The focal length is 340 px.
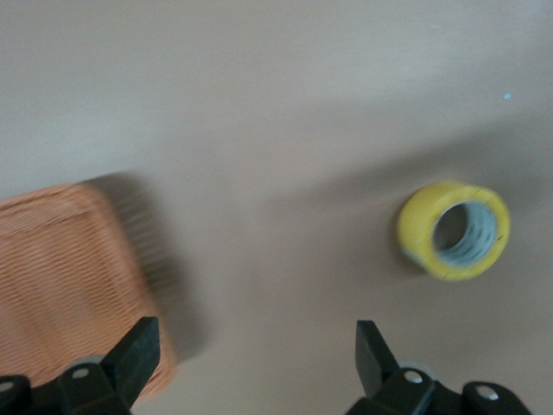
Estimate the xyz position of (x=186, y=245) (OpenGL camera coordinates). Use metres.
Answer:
(-0.109, -0.041, -0.393)

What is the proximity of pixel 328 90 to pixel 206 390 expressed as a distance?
1.333ft

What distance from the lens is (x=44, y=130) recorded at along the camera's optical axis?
351mm

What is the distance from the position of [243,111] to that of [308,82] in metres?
0.079

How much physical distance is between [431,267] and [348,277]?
0.098 meters

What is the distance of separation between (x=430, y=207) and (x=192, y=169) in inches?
10.55

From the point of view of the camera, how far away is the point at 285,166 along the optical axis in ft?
1.265

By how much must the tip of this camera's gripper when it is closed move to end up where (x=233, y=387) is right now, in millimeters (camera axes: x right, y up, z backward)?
(-50, -173, -279)

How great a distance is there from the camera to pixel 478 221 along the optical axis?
40.4 cm

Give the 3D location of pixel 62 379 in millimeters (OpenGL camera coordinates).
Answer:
(-67, -52, -103)

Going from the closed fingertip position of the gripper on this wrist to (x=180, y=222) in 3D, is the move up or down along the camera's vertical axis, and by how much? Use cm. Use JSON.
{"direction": "up", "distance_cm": 4.9}

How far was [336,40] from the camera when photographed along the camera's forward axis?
1.182ft

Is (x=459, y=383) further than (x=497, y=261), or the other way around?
(x=459, y=383)

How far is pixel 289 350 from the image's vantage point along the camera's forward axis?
0.439m

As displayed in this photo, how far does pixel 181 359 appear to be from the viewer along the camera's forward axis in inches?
16.73

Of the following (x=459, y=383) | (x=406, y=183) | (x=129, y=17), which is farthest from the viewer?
(x=459, y=383)

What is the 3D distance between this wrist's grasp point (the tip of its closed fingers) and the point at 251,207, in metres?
0.238

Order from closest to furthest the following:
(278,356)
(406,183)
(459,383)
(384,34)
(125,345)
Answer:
(125,345)
(384,34)
(406,183)
(278,356)
(459,383)

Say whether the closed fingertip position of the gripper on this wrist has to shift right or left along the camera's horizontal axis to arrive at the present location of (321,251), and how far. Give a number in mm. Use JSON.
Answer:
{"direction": "right", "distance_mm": 63}

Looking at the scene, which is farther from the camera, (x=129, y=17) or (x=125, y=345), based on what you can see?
(x=129, y=17)

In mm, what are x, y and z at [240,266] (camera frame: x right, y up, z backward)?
(-47, -67, -406)

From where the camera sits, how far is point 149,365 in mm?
142

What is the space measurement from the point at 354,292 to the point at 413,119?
0.224 metres

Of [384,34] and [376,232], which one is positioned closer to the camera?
[384,34]

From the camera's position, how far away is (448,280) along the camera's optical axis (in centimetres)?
44.1

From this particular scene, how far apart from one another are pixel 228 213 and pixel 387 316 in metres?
0.251

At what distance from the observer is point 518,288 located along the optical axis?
1.491 feet
